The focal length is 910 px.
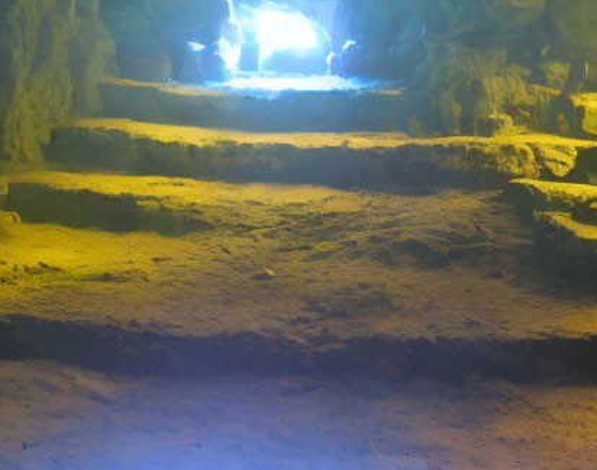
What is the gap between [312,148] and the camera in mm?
10208

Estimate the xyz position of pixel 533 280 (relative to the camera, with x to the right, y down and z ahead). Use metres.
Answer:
(1.86, 0.35, 7.42)

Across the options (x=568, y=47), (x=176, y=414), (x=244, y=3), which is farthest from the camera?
(x=244, y=3)

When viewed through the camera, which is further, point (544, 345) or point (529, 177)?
point (529, 177)

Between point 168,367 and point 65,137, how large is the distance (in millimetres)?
5245

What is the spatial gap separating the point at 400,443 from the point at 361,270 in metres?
2.52

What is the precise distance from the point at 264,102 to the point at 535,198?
4.66m

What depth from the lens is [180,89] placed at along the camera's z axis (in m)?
12.7

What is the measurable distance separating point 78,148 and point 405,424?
630 cm

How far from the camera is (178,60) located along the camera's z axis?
1606 centimetres

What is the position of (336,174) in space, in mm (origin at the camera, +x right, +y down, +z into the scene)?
(422, -683, 10211)

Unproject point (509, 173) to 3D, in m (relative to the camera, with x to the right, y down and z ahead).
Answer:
(2.19, -0.66, 9.65)

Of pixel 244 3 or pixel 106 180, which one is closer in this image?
pixel 106 180

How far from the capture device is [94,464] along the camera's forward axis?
15.8 ft

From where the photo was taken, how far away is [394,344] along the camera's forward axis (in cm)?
623

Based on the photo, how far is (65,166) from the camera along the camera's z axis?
10379 millimetres

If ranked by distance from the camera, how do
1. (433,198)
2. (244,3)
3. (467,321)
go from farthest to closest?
1. (244,3)
2. (433,198)
3. (467,321)

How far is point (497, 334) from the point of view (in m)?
6.29

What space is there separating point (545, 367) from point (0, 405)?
3.51 metres

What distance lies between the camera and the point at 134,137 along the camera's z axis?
10.4m

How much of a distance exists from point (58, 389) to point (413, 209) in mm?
4384

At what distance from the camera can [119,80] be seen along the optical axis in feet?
41.9

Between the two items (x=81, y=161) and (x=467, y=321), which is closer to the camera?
(x=467, y=321)
